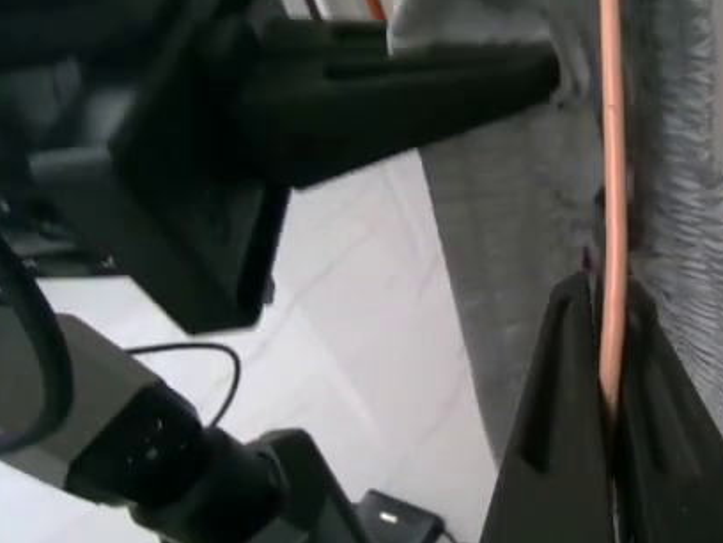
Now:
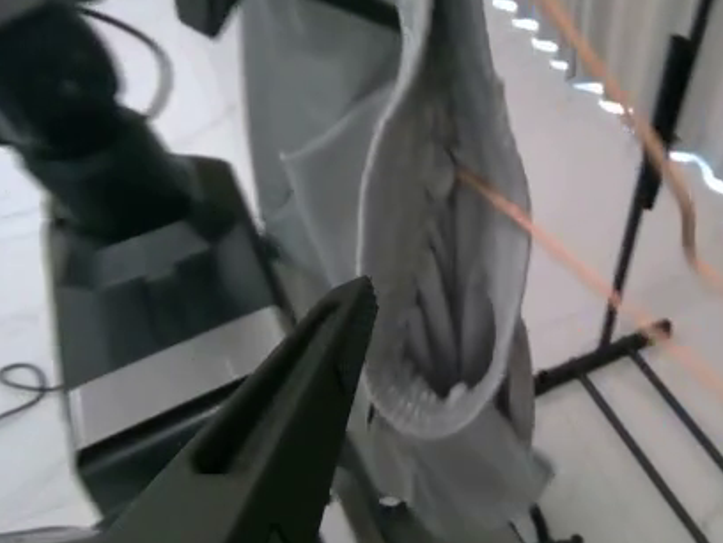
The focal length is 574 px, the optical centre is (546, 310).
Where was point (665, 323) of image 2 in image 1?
out of view
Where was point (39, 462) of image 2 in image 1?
out of view
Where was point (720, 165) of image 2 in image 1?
out of view
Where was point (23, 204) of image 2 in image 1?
hidden
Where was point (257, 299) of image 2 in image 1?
out of view
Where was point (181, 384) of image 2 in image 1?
out of view
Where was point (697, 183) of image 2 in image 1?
out of view
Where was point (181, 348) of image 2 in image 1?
out of view
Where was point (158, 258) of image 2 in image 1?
out of view
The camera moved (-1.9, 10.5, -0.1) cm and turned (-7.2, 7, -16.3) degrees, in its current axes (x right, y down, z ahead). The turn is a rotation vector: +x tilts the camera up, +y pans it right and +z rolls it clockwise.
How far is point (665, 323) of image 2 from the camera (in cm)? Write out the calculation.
Match in image 1: out of view, so can't triangulate
Depth ≈ 139.1 cm
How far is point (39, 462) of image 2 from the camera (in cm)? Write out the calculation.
Match in image 1: out of view, so can't triangulate
Depth ≈ 101.1 cm
